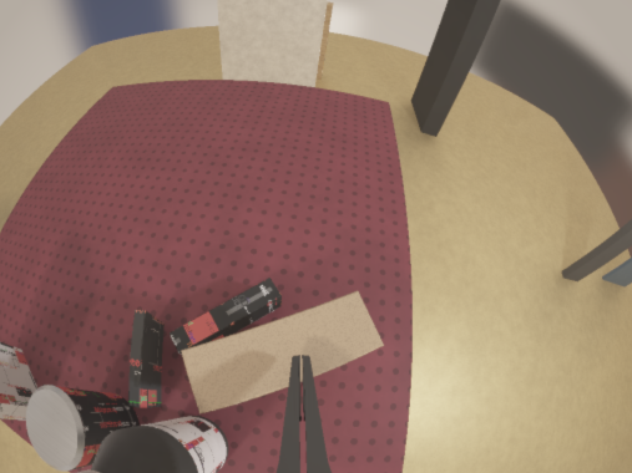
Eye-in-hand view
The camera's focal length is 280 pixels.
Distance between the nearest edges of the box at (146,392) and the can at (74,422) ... 20 mm
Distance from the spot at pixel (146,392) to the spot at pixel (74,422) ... 85 mm
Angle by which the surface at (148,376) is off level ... 90 degrees
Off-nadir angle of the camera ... 33 degrees
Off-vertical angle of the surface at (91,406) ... 0 degrees
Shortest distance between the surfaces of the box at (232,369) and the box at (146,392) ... 72 mm
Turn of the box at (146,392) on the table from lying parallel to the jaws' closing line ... 87 degrees
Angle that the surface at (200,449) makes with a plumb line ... 0 degrees
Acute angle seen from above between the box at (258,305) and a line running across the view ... 35 degrees
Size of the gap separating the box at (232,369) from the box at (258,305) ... 31 mm
